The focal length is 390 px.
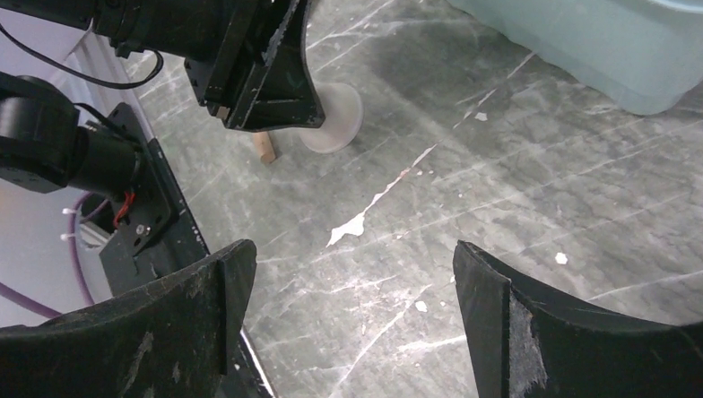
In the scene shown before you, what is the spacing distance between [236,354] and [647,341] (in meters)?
0.332

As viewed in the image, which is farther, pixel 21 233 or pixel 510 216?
pixel 21 233

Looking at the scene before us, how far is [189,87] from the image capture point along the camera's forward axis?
45.1cm

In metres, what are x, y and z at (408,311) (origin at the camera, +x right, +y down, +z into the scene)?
(0.040, 0.078, 0.268)

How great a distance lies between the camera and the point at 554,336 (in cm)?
6.5

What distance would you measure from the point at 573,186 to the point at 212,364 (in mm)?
227

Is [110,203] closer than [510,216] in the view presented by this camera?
No

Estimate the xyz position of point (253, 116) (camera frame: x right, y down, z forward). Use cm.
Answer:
(-6.6, -5.6, 26.6)

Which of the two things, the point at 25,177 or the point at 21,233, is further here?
the point at 21,233

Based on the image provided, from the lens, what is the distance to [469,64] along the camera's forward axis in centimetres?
29.4

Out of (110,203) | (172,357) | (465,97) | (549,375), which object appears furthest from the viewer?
(110,203)

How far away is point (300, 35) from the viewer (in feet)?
0.759

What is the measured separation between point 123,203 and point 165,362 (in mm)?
411

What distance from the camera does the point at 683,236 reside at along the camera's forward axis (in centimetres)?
20.6

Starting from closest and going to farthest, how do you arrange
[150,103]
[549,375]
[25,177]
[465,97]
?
[549,375] → [465,97] → [25,177] → [150,103]

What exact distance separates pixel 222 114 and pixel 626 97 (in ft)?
0.778

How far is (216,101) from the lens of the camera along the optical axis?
240 mm

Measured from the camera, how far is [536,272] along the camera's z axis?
0.236m

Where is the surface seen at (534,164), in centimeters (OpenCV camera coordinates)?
(12.2, -2.3, 25.3)

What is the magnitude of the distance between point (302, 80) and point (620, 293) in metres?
0.234

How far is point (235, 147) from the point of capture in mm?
391

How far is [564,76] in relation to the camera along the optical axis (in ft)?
0.849

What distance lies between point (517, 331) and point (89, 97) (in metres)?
0.625
